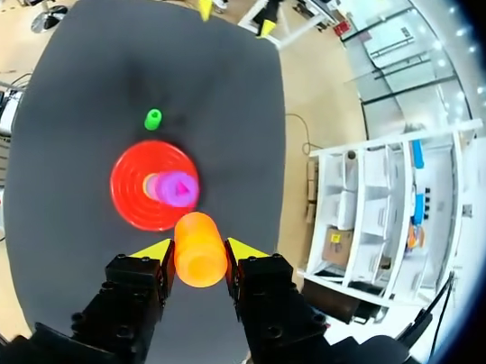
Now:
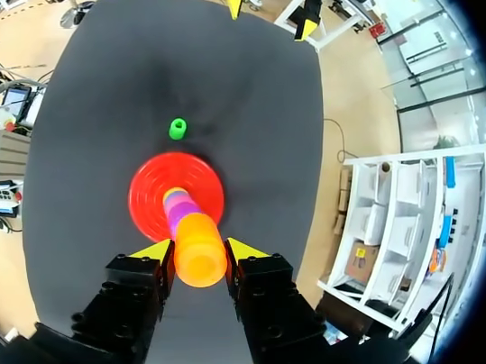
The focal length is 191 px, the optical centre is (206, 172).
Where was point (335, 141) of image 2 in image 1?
[300, 134]
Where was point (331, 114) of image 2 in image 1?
[294, 109]
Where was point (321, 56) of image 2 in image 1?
[282, 53]
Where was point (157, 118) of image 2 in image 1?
[133, 111]
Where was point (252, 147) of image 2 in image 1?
[221, 135]
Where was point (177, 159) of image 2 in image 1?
[153, 147]
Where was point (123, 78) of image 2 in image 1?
[100, 76]
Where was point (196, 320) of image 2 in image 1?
[185, 308]
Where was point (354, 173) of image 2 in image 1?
[321, 163]
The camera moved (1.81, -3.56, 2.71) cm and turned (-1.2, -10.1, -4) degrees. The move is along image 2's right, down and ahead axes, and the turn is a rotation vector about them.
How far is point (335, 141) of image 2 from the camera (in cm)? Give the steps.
Same point in image 1: (300, 134)
Lens distortion: too large to triangulate
Depth by eye ≈ 127.0 cm
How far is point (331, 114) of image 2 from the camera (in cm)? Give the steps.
Same point in image 1: (294, 109)
Lens distortion: too large to triangulate
Depth by eye ≈ 127.1 cm
